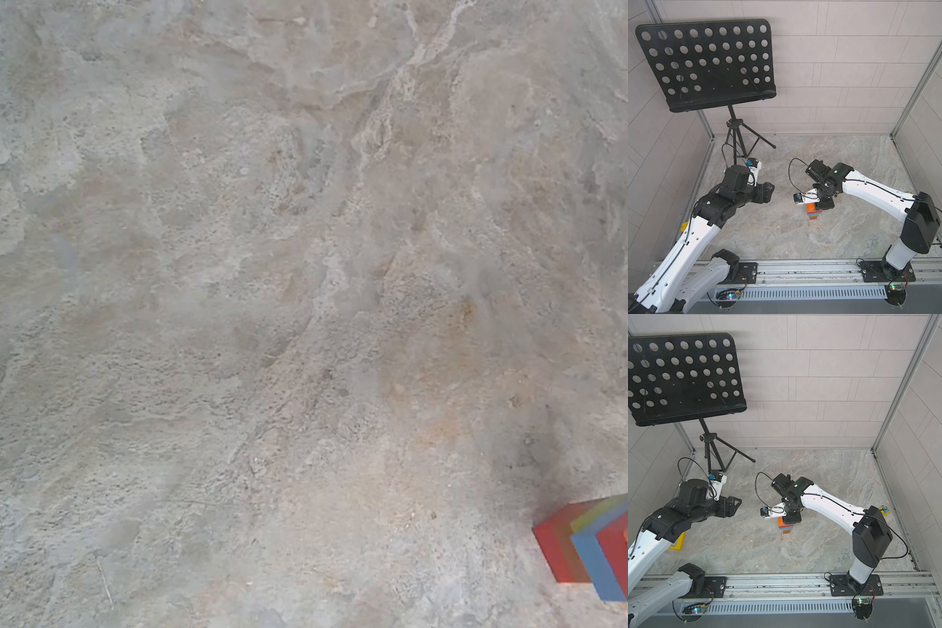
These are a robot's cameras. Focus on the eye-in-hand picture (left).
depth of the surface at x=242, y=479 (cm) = 32
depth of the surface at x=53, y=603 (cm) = 29
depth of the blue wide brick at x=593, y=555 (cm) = 30
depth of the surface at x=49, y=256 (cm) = 34
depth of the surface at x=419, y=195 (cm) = 40
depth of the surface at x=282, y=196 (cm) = 38
